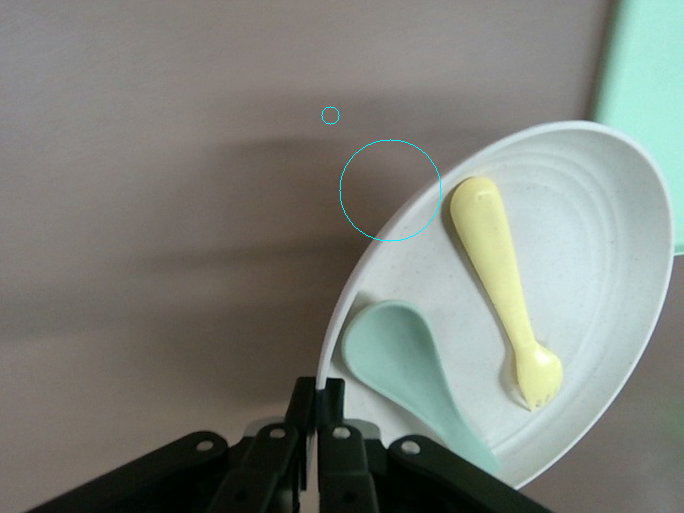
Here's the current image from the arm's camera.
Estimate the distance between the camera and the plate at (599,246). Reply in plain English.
The distance from the camera to the plate at (599,246) is 20.9 centimeters.
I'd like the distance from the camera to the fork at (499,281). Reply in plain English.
The distance from the camera to the fork at (499,281) is 18.9 centimeters.
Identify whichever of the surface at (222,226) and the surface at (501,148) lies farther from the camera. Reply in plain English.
Between the surface at (222,226) and the surface at (501,148), the object deeper in the scene is the surface at (222,226).
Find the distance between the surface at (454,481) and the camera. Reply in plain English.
The depth of the surface at (454,481) is 9.8 centimeters.
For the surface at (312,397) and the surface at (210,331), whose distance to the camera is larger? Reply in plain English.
Of the surface at (312,397) and the surface at (210,331), the more remote from the camera is the surface at (210,331).
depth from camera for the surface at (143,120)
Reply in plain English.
Along the camera's viewing axis, the surface at (143,120) is 23.6 centimeters out.
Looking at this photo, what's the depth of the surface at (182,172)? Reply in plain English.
Measured from the camera, the surface at (182,172) is 25.2 centimeters away.
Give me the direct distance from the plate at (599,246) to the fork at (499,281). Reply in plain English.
The distance of the plate at (599,246) from the fork at (499,281) is about 6.4 centimeters.
